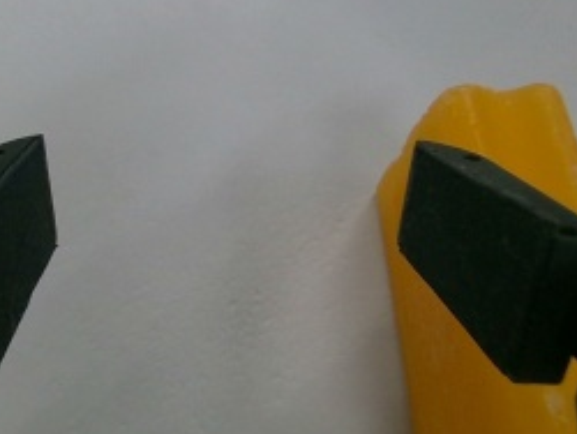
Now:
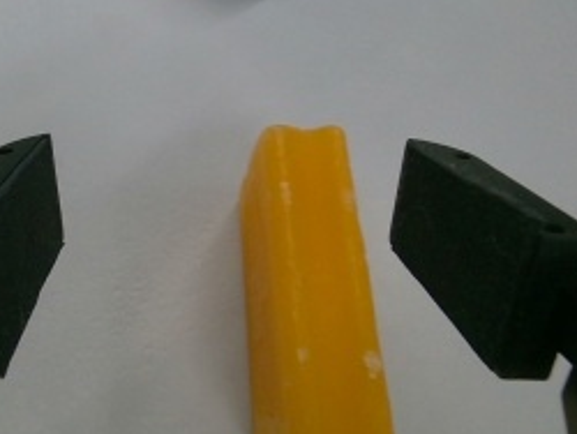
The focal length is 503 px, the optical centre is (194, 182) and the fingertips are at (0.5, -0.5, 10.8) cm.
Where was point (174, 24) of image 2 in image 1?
out of view
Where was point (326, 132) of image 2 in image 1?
[533, 93]
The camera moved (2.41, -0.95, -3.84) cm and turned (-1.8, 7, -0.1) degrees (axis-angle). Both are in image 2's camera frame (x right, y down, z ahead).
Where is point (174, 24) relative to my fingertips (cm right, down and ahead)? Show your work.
Same point in image 1: out of view, so can't triangulate
Depth by eye: about 27.2 cm
Right of the camera = (x - centre x) * depth / focal length = (174 - 194) * 27.2 / 503 = -1.1 cm
Down from the camera = (y - centre y) * depth / focal length = (24 - 182) * 27.2 / 503 = -8.5 cm
Offset = (right, down, depth) - fingertips = (-1.1, -8.5, 27.2) - (0.5, -0.5, 10.8) = (-1.6, -8.0, 16.4) cm
Would the fingertips close on that exact spot? no
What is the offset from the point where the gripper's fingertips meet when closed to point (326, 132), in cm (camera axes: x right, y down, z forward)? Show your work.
Same point in image 1: (533, 93)
Lens distortion: small
Corrected for the turn = (533, 93) rotated by (1.8, -7, 0.1) degrees = (452, 84)
Parallax in x = 452 - 326 = 126 px
Pixels from centre = 452 - 194 = 258 px
Depth = (focal length * move right - pixels from centre * move ahead) / parallax = (503 * 2.41 - 258 * (-3.84)) / 126 = (1212.23 - (-990.72)) / 126 = 2202.95 / 126 = 17.5 cm
Right of the camera = (x - centre x) * depth / focal length = (326 - 194) * 17.5 / 503 = 4.6 cm
Down from the camera = (y - centre y) * depth / focal length = (132 - 182) * 17.5 / 503 = -1.7 cm
Offset = (right, down, depth) - fingertips = (4.6, -1.7, 17.5) - (0.5, -0.5, 10.8) = (4.1, -1.2, 6.7) cm
Would the fingertips close on that exact spot? no
